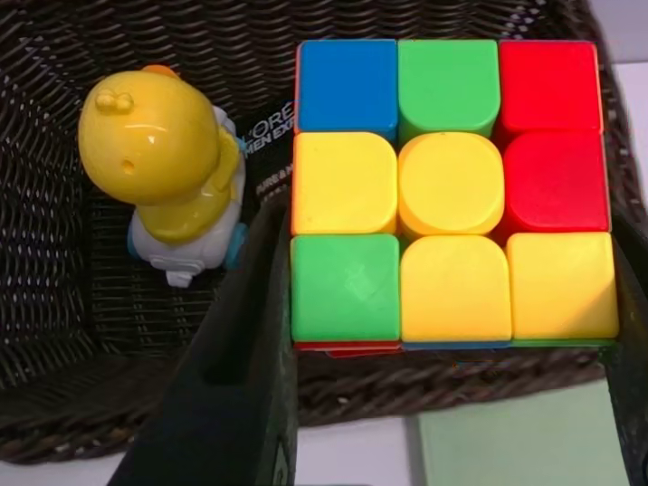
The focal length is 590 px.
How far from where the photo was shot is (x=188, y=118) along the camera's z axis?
0.737 feet

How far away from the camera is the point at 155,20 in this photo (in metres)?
0.275

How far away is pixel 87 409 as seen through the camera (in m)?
0.224

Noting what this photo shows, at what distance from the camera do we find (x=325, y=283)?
0.349 ft

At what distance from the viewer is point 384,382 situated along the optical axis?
21.5 cm

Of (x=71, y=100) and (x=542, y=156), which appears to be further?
(x=71, y=100)

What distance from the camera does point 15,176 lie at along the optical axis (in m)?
0.292

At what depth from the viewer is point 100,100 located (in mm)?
210

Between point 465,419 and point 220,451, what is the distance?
25.4cm

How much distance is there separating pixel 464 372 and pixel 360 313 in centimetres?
12.5

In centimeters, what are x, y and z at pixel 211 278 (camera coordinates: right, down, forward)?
(-5.8, 1.9, 32.0)

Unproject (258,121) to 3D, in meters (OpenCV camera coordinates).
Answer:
(-0.033, -0.063, 0.308)

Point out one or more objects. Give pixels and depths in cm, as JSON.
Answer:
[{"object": "multicoloured puzzle cube", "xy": [450, 190], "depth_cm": 10.7}, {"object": "black squeeze tube", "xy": [272, 146], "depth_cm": 29.9}, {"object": "yellow duck toy", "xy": [164, 159], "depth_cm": 22.0}]

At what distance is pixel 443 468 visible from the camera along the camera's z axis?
297 millimetres

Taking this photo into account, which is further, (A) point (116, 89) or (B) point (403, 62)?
(A) point (116, 89)

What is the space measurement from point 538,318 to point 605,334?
0.041 feet

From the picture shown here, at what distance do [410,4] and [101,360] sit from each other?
0.229 meters

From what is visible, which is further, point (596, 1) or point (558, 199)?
point (596, 1)
